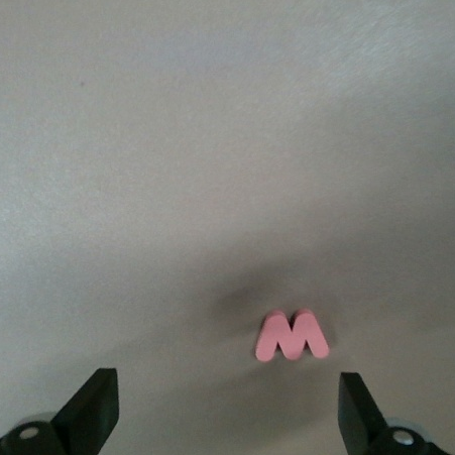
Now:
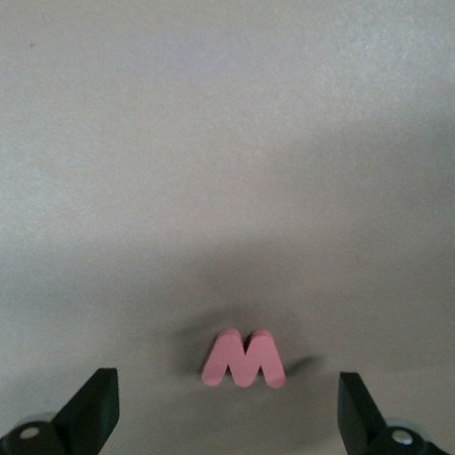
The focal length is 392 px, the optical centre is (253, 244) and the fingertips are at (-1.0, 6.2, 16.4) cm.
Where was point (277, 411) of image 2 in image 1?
[324, 378]
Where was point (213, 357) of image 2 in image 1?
[264, 337]
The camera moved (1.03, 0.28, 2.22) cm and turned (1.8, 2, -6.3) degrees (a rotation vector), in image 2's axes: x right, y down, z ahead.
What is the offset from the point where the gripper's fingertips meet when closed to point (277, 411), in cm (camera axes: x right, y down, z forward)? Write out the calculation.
Match in image 1: (324, 378)
Lens distortion: small
Corrected for the turn = (324, 378) rotated by (-1.8, -2, 6.3) degrees = (295, 397)
Disparity in x = 295 - 277 = 18 px
Pixels from centre = 295 - 253 = 42 px
Depth = (focal length · move right - pixels from centre · move ahead) / disparity = (392 · 1.03 - 42 · 2.22) / 18 = (403.76 - 93.24) / 18 = 310.52 / 18 = 17.3 cm
Right of the camera = (x - centre x) · depth / focal length = (277 - 253) · 17.3 / 392 = 1.1 cm
Down from the camera = (y - centre y) · depth / focal length = (411 - 244) · 17.3 / 392 = 7.4 cm
Offset = (right, down, depth) - fingertips = (1.1, 7.4, 17.3) - (-1.0, 6.2, 16.4) = (2.1, 1.2, 0.9) cm
Would the fingertips close on that exact spot? maybe
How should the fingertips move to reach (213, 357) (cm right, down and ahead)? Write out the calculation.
Match in image 1: (264, 337)
Lens distortion: small
Corrected for the turn = (264, 337) rotated by (-1.8, -2, 6.3) degrees = (239, 350)
Disparity in x = 239 - 213 = 26 px
Pixels from centre = 239 - 253 = -14 px
Depth = (focal length · move right - pixels from centre · move ahead) / disparity = (392 · 1.03 - (-14) · 2.22) / 26 = (403.76 - (-31.08)) / 26 = 434.84 / 26 = 16.7 cm
Right of the camera = (x - centre x) · depth / focal length = (213 - 253) · 16.7 / 392 = -1.7 cm
Down from the camera = (y - centre y) · depth / focal length = (357 - 244) · 16.7 / 392 = 4.8 cm
Offset = (right, down, depth) - fingertips = (-1.7, 4.8, 16.7) - (-1.0, 6.2, 16.4) = (-0.7, -1.4, 0.3) cm
Would the fingertips close on that exact spot? maybe
